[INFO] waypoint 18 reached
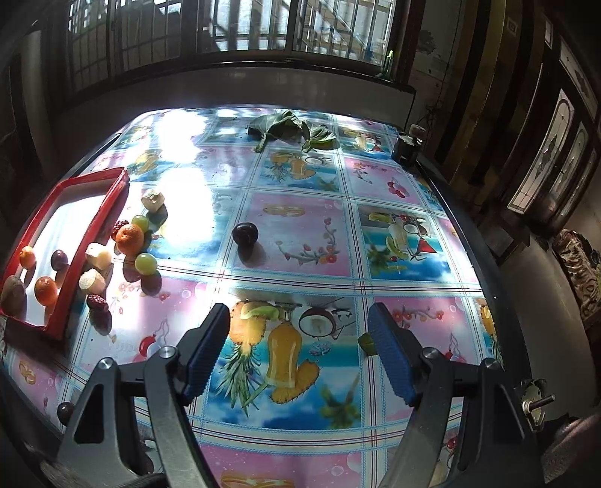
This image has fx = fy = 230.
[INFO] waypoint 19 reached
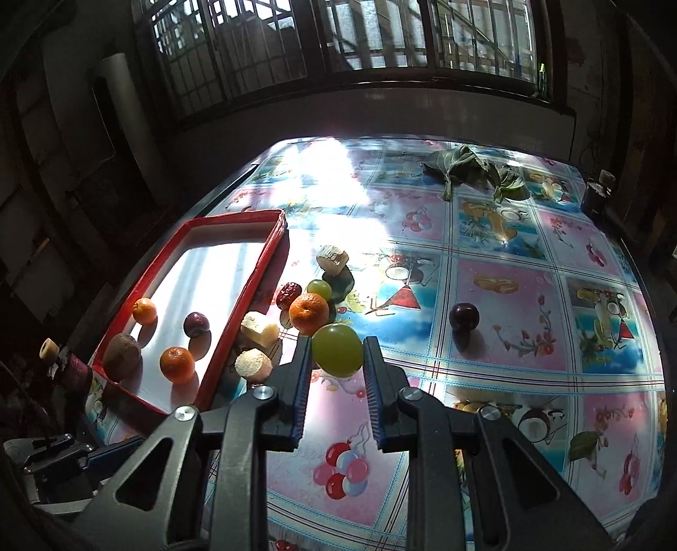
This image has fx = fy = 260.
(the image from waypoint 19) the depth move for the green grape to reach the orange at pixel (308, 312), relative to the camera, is farther
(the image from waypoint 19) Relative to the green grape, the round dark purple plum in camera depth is farther.
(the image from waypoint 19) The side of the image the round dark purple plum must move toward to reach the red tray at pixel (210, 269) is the left.
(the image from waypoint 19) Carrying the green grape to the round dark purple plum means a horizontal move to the right in the frame.
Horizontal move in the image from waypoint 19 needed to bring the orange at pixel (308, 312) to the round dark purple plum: right.
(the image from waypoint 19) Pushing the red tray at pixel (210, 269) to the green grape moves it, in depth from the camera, closer
